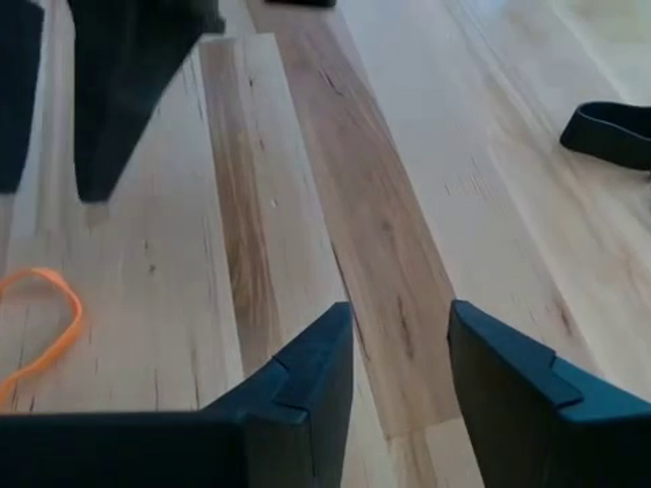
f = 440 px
Prompt: Need depth of point (160, 175) from the camera. Round it.
Response: 0.21 m

Prompt: farther from camera: point (53, 388) or point (8, 419)?
Response: point (53, 388)

Prompt: Please determine whether point (399, 388) is closer to the camera than point (556, 148). Reply YES or NO.
Response: YES

Prompt: 0.43 m: is point (615, 269) farther than that from the camera? Reply YES or NO.
Response: NO

